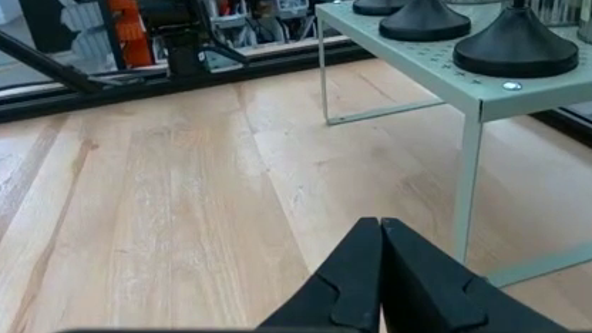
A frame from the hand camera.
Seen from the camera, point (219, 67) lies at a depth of 73 cm.
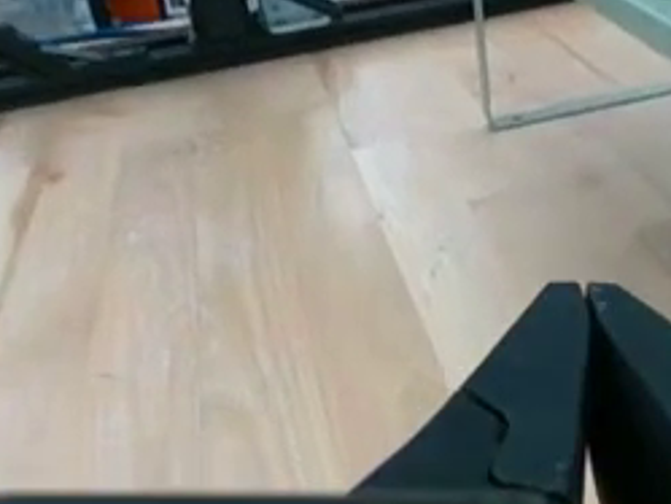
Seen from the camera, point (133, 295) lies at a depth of 44 cm.
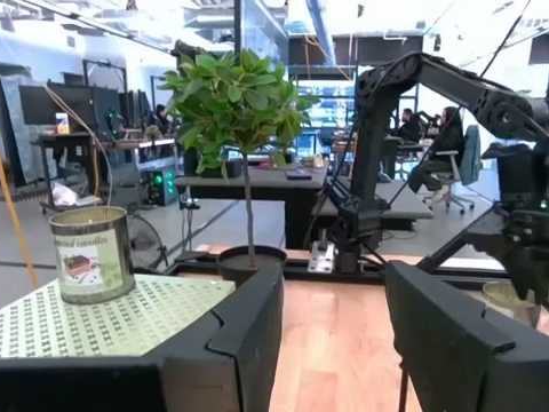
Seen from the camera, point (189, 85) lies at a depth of 53 cm.
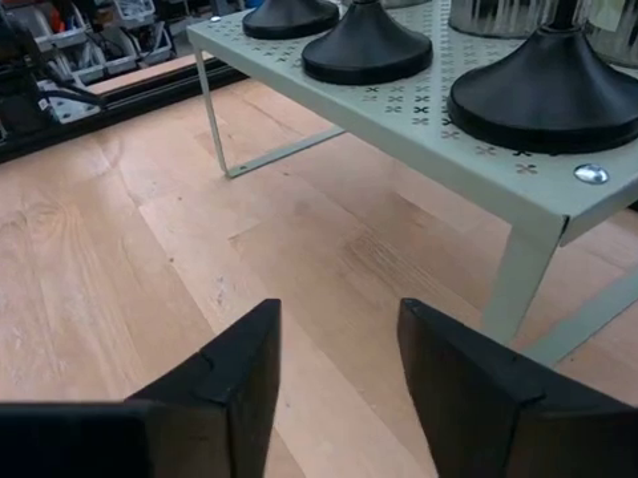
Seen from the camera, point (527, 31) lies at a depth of 23 cm.
